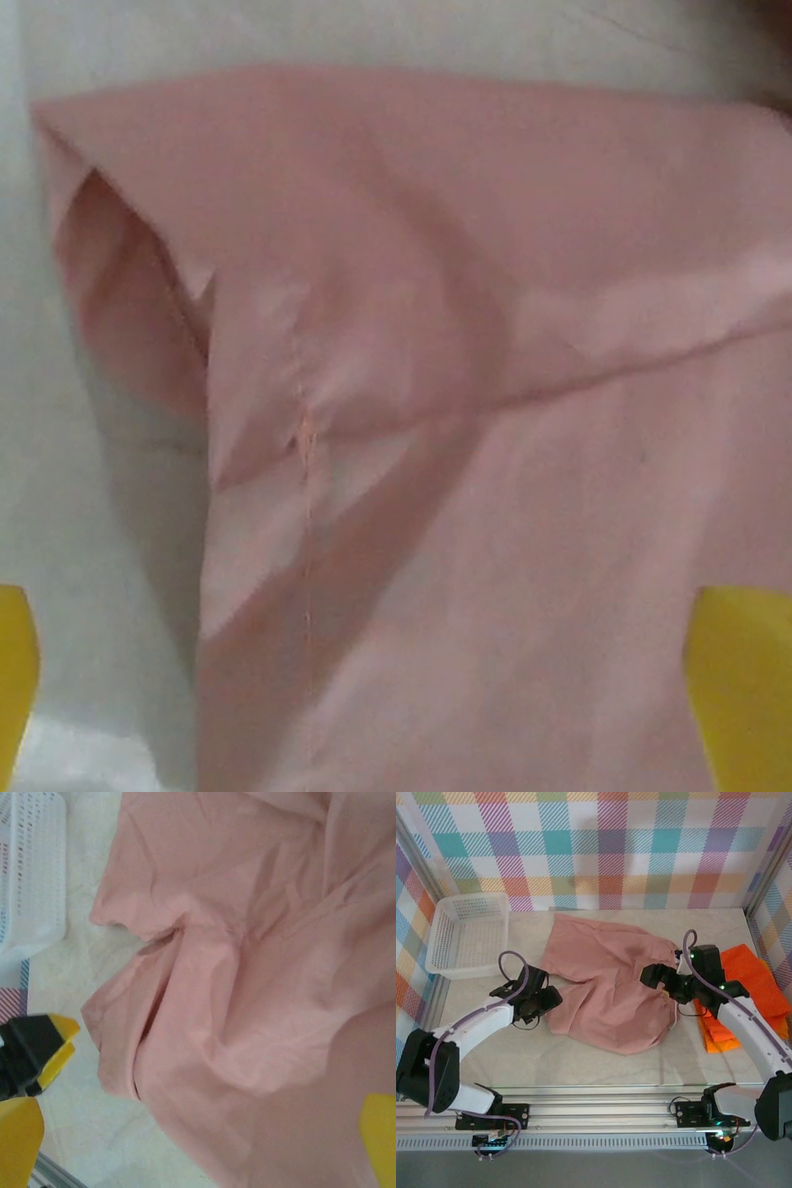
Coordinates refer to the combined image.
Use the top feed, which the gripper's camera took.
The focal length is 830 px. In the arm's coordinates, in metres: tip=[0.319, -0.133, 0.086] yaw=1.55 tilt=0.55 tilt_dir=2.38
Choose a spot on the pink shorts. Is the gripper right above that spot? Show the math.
Pink shorts: at (578, 358)
Spot straight below the gripper: (276, 545)
Error right in the picture: about 0.051 m
Error up in the picture: about 0.025 m
Picture right, in the arm's axes = (cos(yaw), sin(yaw)) = (cos(1.55), sin(1.55)) = (0.021, 1.000)
Picture up, in the arm's axes = (-sin(yaw), cos(yaw)) = (-1.000, 0.021)
Move = error right * picture right + error up * picture up = 0.051 * (0.021, 1.000) + 0.025 * (-1.000, 0.021) = (-0.024, 0.052) m
New position = tip + move = (0.319, -0.133) + (-0.024, 0.052) = (0.295, -0.081) m
Distance to move = sqrt((-0.024)^2 + 0.052^2) = 0.057 m
Lined up (within 0.02 m)? 0.057 >= 0.02, so no
